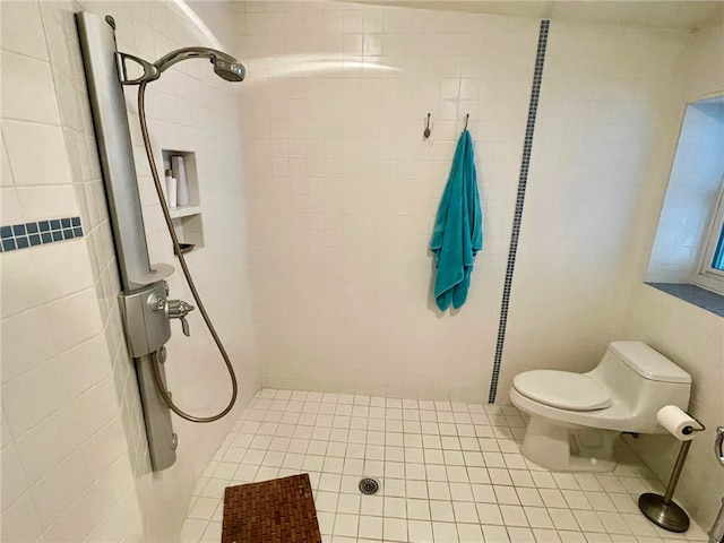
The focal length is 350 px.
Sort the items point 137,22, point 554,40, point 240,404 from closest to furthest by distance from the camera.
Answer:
point 137,22 → point 554,40 → point 240,404

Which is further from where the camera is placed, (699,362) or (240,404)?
(240,404)

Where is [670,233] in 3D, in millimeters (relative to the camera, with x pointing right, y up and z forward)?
(1697, 209, 1915)

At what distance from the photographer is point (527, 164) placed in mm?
1943

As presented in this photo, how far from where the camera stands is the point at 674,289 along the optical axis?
1886mm

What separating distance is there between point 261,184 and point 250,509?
66.7 inches

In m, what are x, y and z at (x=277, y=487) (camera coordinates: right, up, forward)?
(-0.42, -1.06, 1.71)

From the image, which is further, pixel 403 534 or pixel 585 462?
pixel 585 462

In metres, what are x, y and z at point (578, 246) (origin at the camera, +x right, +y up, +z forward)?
(1.27, 0.15, 2.04)

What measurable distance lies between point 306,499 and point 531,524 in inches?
40.4

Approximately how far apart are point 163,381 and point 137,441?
0.65ft

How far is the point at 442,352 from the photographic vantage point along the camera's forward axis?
2303mm

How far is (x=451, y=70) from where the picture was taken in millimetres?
1851

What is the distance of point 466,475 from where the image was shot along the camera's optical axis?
1.81 m

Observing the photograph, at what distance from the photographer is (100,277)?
857 millimetres

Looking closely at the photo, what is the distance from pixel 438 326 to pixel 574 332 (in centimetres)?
84

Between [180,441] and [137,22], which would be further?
[180,441]

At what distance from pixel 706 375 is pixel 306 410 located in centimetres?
210

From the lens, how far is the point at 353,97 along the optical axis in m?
1.93

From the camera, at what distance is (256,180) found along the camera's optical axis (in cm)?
210

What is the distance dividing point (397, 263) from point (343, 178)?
607 mm

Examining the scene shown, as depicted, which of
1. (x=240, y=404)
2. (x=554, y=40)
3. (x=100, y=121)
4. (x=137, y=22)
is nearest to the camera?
(x=100, y=121)

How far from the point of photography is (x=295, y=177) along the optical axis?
2.07 metres
